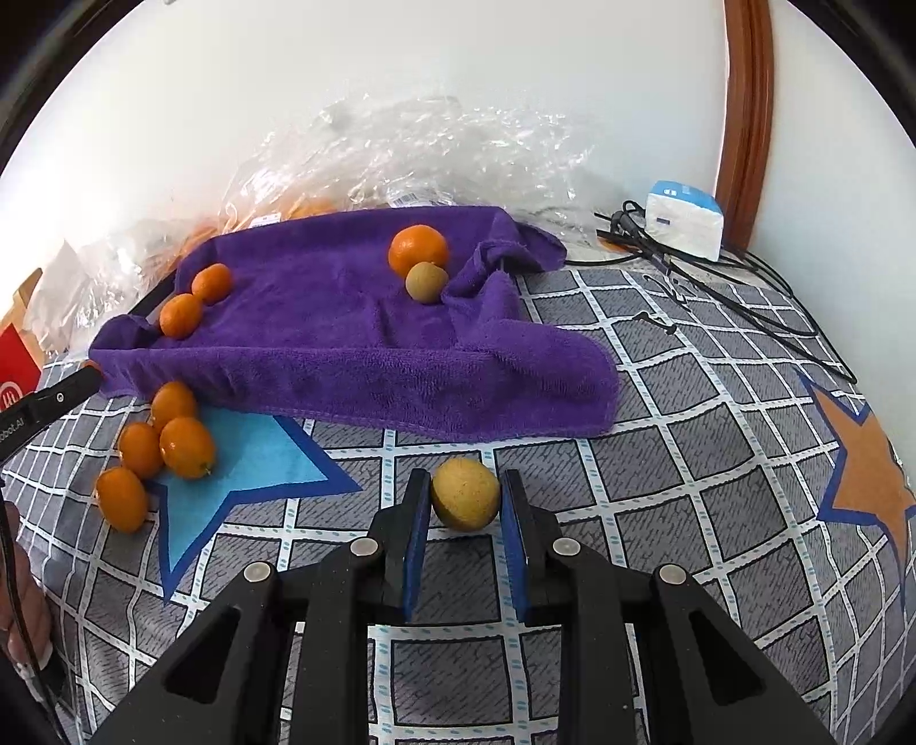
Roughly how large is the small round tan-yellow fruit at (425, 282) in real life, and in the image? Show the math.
Real size ≈ 2.5 cm
Edges: (418, 301), (433, 263)
Size in the image = √((433 - 418)² + (301 - 263)²) = 41 px
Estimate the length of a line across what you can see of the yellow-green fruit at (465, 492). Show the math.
Real size ≈ 2.4 cm
Edges: (463, 531), (467, 458)
Size in the image = √((467 - 463)² + (531 - 458)²) = 73 px
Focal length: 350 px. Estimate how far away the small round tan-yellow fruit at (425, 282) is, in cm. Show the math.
Depth = focal length × real size / size in the image = 350 × 2.5 / 41 = 21.3 cm
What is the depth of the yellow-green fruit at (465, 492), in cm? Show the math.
Depth = focal length × real size / size in the image = 350 × 2.4 / 73 = 11.5 cm
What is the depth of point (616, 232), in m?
0.338
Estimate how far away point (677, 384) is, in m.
0.163
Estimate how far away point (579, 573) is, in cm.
6.5
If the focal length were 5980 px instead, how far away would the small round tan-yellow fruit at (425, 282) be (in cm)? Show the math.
Depth = focal length × real size / size in the image = 5980 × 2.5 / 41 = 364.6 cm
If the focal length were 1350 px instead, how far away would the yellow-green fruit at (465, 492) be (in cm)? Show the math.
Depth = focal length × real size / size in the image = 1350 × 2.4 / 73 = 44.4 cm
